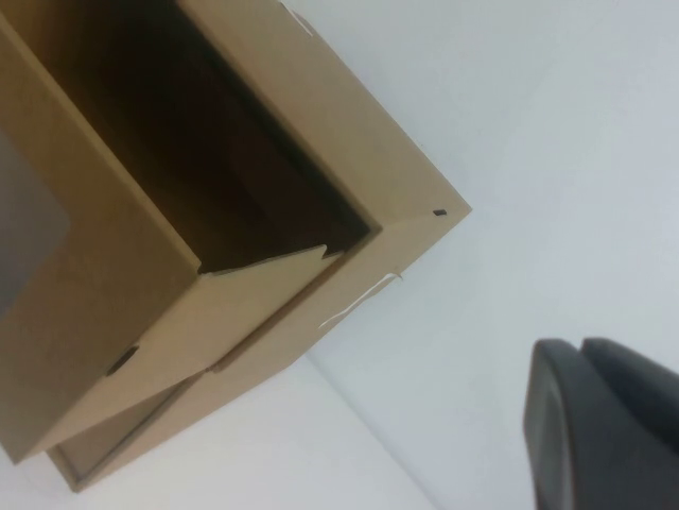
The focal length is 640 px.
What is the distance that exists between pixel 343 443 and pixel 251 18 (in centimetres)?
49.4

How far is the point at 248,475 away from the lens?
59.5 centimetres

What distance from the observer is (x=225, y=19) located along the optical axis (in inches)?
15.22

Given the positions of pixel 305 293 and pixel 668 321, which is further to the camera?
pixel 668 321

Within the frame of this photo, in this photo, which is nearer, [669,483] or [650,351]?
[669,483]

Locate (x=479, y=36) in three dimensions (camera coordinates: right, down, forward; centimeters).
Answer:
(14.0, -21.4, 61.3)

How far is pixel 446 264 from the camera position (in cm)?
69.7

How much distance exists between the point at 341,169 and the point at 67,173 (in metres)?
0.172

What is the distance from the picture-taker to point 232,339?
0.351 metres

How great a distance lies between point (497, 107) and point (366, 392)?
374 millimetres

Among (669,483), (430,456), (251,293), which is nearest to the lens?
(669,483)

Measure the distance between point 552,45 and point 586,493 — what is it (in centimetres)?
60.3

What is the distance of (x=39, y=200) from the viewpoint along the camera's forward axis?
22.6 centimetres

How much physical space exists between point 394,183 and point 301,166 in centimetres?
10.9

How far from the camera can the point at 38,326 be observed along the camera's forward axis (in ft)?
0.793

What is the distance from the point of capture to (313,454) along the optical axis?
696mm

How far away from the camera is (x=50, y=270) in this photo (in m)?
0.232

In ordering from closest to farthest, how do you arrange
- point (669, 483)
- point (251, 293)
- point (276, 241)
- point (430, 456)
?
point (669, 483) < point (251, 293) < point (276, 241) < point (430, 456)

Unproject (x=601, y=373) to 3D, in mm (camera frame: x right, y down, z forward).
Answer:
(40, 17, 97)

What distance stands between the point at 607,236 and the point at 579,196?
0.047 m

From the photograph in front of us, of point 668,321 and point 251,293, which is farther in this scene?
point 668,321

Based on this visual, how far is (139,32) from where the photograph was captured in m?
0.499

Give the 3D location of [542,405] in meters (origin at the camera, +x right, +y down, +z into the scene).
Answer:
(0.034, 0.023, 0.102)
